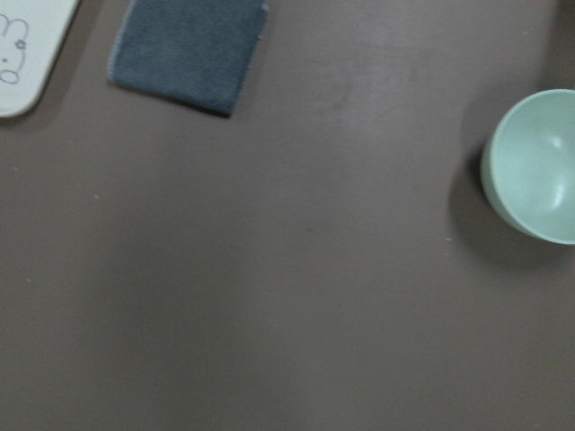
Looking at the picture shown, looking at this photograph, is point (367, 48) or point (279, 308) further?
point (367, 48)

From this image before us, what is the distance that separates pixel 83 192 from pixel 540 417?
1.539 ft

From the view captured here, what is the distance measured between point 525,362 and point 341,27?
0.365 m

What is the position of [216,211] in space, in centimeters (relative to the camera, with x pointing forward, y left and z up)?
(38.7, 6.8, 0.3)

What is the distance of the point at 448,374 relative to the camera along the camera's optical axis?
0.380 meters

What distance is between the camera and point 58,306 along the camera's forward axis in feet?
1.221

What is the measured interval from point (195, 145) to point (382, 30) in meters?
0.217

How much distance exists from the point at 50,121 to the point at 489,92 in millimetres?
424

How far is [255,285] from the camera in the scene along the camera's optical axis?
381 mm

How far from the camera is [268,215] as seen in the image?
0.389 meters

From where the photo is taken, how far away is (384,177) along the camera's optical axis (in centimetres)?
39.7

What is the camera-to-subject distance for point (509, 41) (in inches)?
16.45

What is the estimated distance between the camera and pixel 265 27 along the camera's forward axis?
40.8cm

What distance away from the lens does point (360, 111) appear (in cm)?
40.4

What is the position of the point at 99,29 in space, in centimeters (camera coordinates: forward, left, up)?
(40.0, 18.3, 17.9)

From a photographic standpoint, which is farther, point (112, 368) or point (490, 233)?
point (490, 233)

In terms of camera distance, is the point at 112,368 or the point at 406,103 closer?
the point at 112,368

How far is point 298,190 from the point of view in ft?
1.288

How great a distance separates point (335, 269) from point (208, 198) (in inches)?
5.33

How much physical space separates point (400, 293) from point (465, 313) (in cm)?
6.4

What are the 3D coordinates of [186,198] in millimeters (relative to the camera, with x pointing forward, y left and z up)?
(387, 95, 14)
